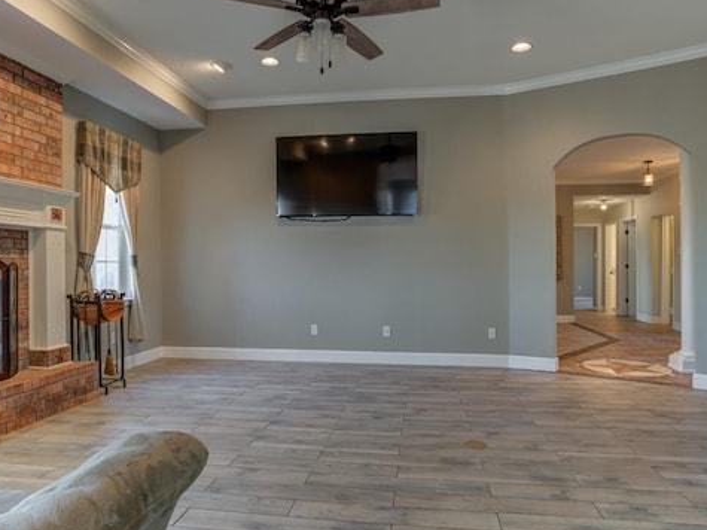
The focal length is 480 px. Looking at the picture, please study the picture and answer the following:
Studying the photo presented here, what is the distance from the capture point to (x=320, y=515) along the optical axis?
7.26ft

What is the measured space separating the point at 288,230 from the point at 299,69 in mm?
1769

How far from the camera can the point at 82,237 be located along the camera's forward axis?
4.42 meters

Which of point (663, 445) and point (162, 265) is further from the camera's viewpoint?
point (162, 265)

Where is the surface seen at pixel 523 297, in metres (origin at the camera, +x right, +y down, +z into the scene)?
(1.80, 0.34, 5.15)

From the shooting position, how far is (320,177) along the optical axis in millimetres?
5326

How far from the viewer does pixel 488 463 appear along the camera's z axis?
2.78m

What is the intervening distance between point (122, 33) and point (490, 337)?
455 cm

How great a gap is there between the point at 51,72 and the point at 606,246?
39.6ft

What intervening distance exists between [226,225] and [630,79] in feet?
14.6

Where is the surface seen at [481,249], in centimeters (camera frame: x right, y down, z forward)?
(140, -17, 529)

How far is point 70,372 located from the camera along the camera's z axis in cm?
384

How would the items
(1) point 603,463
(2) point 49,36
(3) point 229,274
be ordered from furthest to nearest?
(3) point 229,274, (2) point 49,36, (1) point 603,463

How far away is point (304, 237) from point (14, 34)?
10.4 feet

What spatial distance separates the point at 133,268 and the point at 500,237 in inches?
159

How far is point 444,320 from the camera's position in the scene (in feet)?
17.6

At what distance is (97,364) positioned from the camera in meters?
4.18

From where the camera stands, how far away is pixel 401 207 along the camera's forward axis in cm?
523

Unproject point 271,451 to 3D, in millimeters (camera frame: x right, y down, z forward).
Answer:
(-511, 1161, 2955)

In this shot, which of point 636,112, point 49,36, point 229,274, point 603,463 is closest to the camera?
point 603,463

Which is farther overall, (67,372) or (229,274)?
(229,274)

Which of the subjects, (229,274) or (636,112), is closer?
(636,112)

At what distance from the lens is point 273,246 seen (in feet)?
18.4
